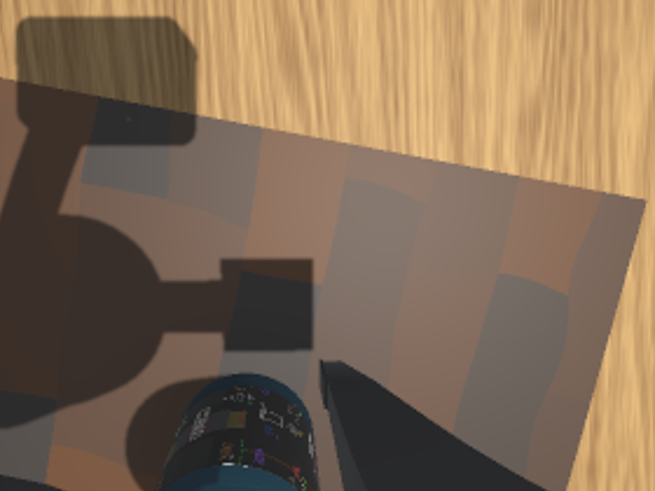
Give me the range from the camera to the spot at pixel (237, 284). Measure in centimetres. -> Depth: 25.5 cm.
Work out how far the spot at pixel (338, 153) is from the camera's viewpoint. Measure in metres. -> Its depth is about 0.251 m.
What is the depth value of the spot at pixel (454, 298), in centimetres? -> I'd say 26.1 cm.
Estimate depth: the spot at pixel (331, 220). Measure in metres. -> I'd estimate 0.254 m.
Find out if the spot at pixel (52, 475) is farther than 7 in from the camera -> Yep.
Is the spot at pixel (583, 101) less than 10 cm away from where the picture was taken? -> Nope.
